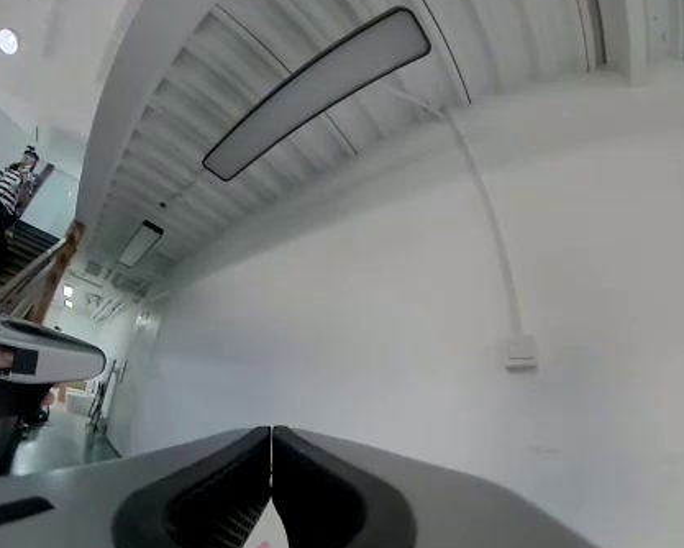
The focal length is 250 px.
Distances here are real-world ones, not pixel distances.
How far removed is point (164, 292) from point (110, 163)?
5.755 ft

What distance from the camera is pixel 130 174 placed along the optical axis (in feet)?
4.81

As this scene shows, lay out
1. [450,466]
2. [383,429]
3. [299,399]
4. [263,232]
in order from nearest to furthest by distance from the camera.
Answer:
[450,466]
[383,429]
[299,399]
[263,232]

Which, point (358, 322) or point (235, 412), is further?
point (235, 412)

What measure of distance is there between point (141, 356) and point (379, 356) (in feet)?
8.96

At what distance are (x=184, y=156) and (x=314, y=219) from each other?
1010 millimetres

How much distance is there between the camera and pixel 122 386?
82.57 inches

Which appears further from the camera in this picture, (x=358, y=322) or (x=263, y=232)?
(x=263, y=232)

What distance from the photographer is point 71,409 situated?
2069mm

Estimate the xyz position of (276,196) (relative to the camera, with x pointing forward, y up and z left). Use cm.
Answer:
(178.2, 58.7, 46.3)

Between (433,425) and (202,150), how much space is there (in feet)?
6.11

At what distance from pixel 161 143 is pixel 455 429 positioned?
2.10 meters

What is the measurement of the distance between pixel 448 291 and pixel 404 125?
967 mm

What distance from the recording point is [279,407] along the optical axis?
3.120ft

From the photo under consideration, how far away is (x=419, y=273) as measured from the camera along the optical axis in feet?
3.01

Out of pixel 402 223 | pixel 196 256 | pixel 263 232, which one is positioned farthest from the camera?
pixel 196 256

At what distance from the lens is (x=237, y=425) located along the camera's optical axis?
1018 millimetres

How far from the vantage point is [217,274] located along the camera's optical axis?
72.00 inches

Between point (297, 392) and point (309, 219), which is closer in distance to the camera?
point (297, 392)

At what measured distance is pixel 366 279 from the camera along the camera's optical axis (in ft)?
3.38

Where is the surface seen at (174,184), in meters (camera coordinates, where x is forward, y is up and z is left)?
(1.615, 0.746, 1.242)

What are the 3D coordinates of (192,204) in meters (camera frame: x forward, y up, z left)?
(1.821, 0.627, 1.208)

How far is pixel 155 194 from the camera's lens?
1.69m
